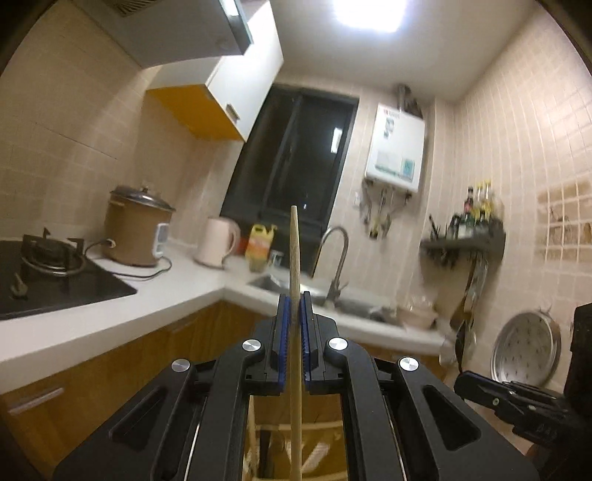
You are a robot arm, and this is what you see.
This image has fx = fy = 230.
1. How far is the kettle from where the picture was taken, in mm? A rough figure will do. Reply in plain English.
The kettle has a depth from the camera of 1017 mm.
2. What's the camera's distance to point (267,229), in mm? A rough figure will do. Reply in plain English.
The scene depth at point (267,229) is 1447 mm.
